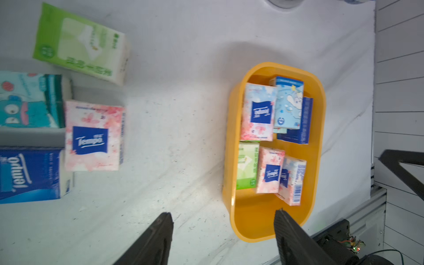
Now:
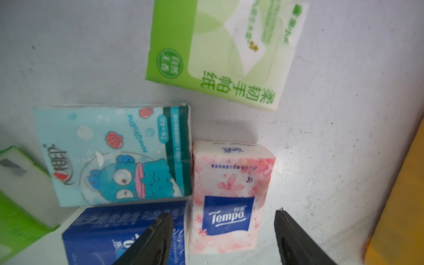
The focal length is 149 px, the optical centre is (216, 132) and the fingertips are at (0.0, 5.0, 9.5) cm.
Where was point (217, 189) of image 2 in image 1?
[80, 122]
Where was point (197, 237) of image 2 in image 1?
[69, 156]
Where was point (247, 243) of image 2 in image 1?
[108, 163]
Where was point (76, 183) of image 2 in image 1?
out of view
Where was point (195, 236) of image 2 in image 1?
[67, 156]
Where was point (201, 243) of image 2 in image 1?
[72, 160]
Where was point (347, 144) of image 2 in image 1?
[188, 113]
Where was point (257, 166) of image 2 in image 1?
[107, 110]
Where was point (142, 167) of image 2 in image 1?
[27, 104]
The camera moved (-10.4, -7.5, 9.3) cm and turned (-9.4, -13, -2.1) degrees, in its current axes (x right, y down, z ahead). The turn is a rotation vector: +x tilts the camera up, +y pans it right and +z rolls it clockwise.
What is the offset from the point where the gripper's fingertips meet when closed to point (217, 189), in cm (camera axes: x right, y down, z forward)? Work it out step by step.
Match in image 1: (80, 122)
Lens distortion: small
Corrected for the turn = (80, 122) rotated by (9.4, 13, 2.1) degrees = (131, 97)
Parallax in y = 97 - 189 = -92 px
Pixels from centre = 97 - 132 = -35 px
Depth = (focal length × move down - pixels from centre × move ahead) / parallax = (149 × (-7.5) - (-35) × 9.3) / (-92) = (-1117.5 - (-325.5)) / (-92) = -792 / (-92) = 8.6 cm
Right of the camera ≈ 0.0 cm
Down from the camera ≈ 3.1 cm
From the fingertips = (right, down, depth) - fingertips = (0.0, 3.1, 8.6) - (0.0, 5.0, 9.5) = (0.0, -1.9, -0.9) cm
Between the fingers? no
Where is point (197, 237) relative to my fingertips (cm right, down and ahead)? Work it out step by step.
Match in image 1: (69, 156)
Lens distortion: small
Corrected for the turn = (69, 156) rotated by (9.4, 13, 2.1) degrees = (125, 125)
Parallax in y = 125 - 237 = -112 px
Pixels from centre = 125 - 132 = -7 px
Depth = (focal length × move down - pixels from centre × move ahead) / parallax = (149 × (-7.5) - (-7) × 9.3) / (-112) = (-1117.5 - (-65.1)) / (-112) = -1052.4 / (-112) = 9.4 cm
Right of the camera ≈ -1.2 cm
Down from the camera ≈ 6.2 cm
From the fingertips = (right, down, depth) - fingertips = (-1.2, 6.2, 9.4) - (0.0, 5.0, 9.5) = (-1.2, 1.2, -0.1) cm
Between the fingers? yes
